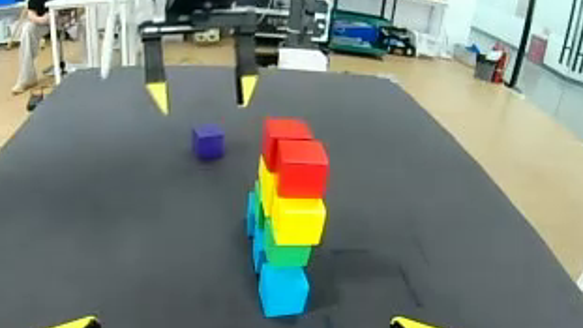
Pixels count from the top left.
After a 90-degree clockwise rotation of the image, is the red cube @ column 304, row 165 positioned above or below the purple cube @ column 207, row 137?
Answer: Below.
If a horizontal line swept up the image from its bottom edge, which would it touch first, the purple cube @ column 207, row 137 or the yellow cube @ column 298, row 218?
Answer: The yellow cube.
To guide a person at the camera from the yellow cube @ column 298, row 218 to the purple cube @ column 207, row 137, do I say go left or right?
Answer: Left.
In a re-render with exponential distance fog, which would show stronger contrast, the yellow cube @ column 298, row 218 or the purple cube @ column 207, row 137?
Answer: The yellow cube.
